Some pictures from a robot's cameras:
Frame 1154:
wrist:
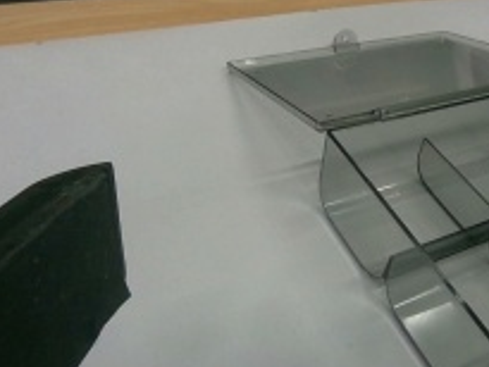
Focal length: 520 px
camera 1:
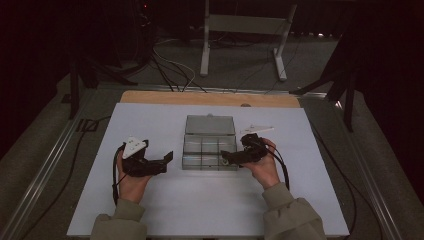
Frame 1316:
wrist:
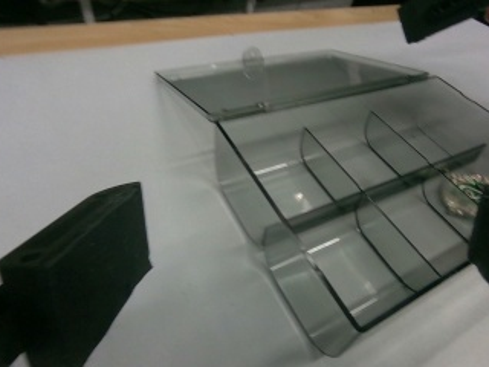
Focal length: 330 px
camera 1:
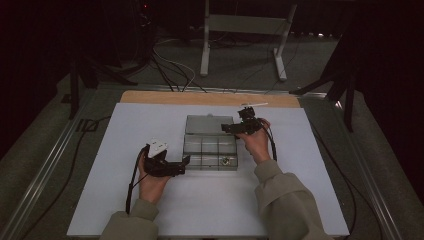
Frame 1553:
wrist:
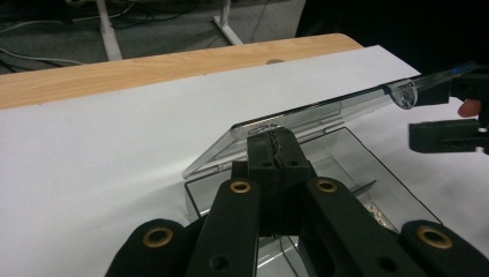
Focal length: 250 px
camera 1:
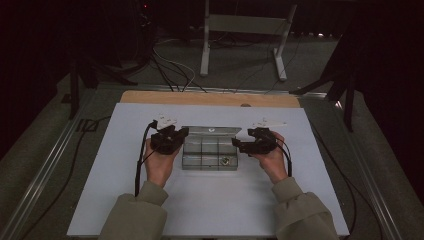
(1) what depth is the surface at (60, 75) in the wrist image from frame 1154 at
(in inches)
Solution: 12.7 inches.
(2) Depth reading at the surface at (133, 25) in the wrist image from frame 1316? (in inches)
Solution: 15.2 inches.
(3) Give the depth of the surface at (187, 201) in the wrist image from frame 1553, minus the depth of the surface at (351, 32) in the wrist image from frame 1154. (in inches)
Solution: -7.3 inches.
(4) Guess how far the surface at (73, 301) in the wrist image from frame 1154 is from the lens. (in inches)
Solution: 3.1 inches.
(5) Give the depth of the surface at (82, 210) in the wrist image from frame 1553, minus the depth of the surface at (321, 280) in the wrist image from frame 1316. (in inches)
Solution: 3.6 inches.
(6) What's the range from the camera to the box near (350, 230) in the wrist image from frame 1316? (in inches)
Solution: 7.3 inches.
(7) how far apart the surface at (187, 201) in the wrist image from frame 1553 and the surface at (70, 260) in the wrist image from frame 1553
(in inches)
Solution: 3.7 inches.
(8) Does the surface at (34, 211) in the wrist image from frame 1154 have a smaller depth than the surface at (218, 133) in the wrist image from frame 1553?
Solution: Yes.
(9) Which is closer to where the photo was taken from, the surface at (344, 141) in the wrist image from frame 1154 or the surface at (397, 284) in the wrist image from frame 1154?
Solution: The surface at (397, 284) in the wrist image from frame 1154.
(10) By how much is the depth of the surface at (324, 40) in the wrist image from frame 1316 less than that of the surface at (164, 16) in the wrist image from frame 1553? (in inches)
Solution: 56.1 inches.
